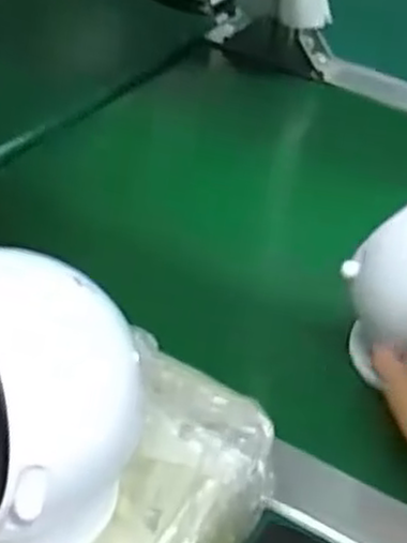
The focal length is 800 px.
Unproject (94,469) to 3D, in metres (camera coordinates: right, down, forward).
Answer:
(-0.041, 0.075, 0.298)

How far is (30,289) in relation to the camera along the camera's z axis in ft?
0.93

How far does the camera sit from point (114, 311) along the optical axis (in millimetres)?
301

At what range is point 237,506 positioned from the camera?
0.34 m

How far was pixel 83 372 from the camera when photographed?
0.28 meters

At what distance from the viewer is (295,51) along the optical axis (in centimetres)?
78.3

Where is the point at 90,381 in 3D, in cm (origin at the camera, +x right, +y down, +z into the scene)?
(-4.0, 4.0, 28.3)

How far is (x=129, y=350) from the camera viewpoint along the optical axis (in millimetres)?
300

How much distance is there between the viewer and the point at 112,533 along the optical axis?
344mm

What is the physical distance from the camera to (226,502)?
1.093 feet

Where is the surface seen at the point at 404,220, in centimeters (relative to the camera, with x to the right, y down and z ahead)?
(10.8, -2.7, 42.5)

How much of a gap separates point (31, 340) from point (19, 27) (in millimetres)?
894

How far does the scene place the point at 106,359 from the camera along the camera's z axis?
290mm
